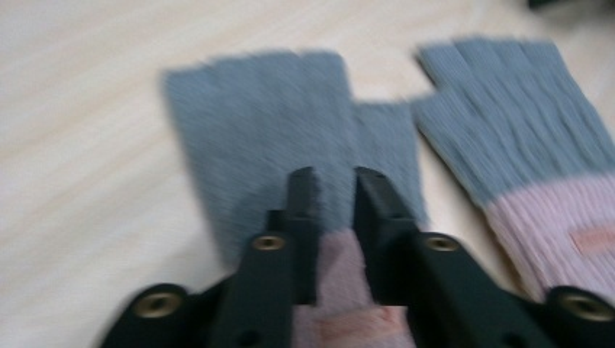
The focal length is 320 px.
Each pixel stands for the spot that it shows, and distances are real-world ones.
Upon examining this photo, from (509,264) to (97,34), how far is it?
0.23m

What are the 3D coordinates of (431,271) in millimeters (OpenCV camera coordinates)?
(24, 19, 60)

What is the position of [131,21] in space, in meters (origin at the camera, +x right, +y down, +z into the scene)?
(-0.095, -0.083, 0.168)

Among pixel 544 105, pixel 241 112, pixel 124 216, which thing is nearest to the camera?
pixel 124 216

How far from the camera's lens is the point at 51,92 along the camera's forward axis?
14.4 cm

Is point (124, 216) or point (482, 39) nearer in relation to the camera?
point (124, 216)

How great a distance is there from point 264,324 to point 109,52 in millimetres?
166

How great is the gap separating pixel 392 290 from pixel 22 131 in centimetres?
16.1

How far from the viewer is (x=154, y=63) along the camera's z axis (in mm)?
159

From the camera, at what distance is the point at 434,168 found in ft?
0.52

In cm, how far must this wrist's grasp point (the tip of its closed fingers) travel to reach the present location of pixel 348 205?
1.6

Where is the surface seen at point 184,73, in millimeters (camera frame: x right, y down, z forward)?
(-62, -51, 159)

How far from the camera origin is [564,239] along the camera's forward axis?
13.2 centimetres

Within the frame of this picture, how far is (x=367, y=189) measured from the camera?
0.09m

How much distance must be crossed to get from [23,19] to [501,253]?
26.0 centimetres

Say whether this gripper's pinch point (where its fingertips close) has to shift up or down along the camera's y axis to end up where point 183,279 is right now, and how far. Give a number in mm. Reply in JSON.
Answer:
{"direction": "down", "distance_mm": 33}

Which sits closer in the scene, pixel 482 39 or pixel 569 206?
pixel 569 206

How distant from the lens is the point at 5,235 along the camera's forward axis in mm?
117

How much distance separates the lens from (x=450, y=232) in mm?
145

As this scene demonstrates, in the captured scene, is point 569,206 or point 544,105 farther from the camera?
point 544,105

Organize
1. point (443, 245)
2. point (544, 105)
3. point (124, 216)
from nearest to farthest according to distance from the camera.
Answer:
point (443, 245)
point (124, 216)
point (544, 105)

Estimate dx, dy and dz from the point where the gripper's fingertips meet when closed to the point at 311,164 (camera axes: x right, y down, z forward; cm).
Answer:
(-0.8, -1.2, 2.3)

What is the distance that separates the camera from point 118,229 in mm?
124

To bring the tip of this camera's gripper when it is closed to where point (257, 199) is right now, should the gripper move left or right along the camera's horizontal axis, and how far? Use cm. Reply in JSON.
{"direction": "left", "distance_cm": 3.0}

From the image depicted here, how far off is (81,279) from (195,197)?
0.05m

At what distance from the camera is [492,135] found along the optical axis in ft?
0.54

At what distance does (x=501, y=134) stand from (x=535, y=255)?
0.215 ft
